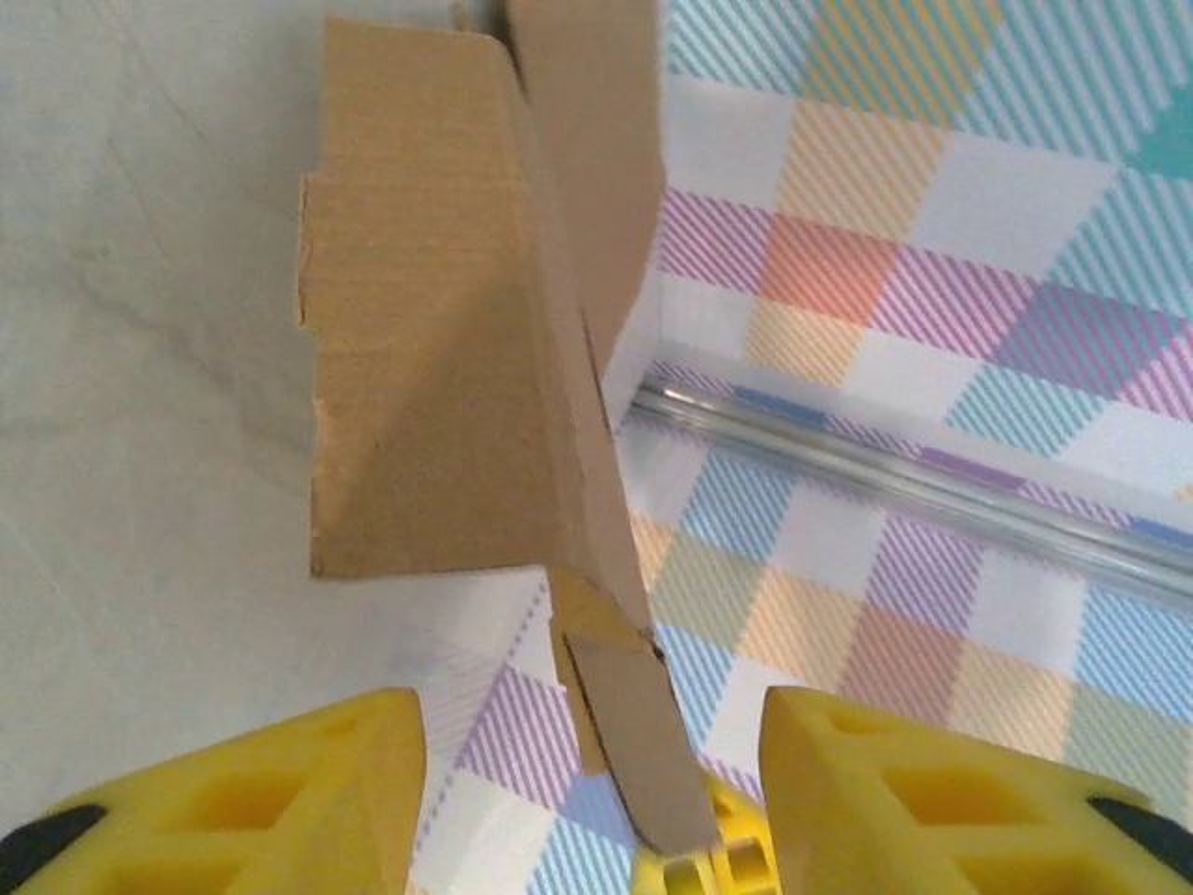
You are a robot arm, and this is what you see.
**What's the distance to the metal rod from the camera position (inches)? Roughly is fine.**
Approx. 24 inches.

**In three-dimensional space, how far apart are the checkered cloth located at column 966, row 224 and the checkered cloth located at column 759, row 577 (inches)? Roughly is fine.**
Approx. 13 inches.

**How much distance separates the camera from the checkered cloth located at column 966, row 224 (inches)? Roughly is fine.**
Approx. 18 inches.

